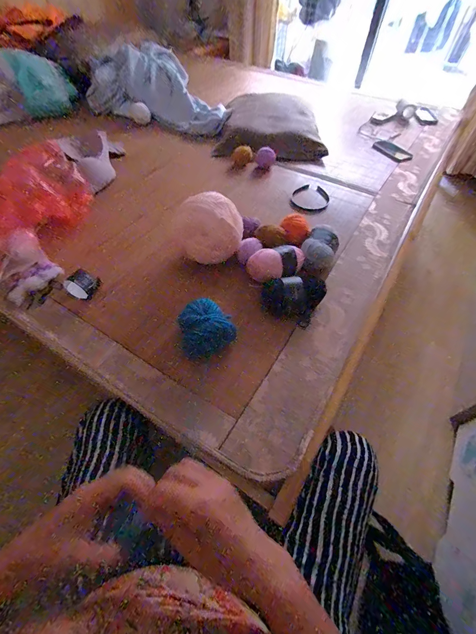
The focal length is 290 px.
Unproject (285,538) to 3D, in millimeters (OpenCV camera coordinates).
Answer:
(71, 330, 435)

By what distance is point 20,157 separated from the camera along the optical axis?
0.641 metres

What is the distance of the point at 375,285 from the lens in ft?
2.219

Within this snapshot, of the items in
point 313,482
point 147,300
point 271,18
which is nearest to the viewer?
point 313,482

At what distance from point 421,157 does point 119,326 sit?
115.5 centimetres

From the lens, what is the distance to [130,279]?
0.648 meters

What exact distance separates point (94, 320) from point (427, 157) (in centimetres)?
121.2

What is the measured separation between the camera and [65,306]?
2.028 ft

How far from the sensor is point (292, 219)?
0.739m

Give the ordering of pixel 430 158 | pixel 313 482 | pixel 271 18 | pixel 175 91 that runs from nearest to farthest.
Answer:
pixel 313 482 → pixel 430 158 → pixel 175 91 → pixel 271 18

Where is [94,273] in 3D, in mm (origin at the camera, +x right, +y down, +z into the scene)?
(-323, -98, 658)

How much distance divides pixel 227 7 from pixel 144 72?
1.069 metres

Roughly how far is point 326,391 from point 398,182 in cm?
78.8

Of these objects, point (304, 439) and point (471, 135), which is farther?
point (471, 135)

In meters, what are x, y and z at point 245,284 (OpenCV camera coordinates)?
(0.018, -0.072, 0.641)

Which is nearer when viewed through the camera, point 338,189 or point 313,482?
point 313,482

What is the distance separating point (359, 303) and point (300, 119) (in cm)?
82.2

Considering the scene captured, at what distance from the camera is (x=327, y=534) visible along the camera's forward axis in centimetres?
41.6

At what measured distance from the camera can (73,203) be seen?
29.82 inches

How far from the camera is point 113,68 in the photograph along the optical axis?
130.3 centimetres

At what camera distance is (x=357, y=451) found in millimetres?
481

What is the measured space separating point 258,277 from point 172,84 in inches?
43.49

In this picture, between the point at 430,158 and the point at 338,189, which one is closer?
the point at 338,189
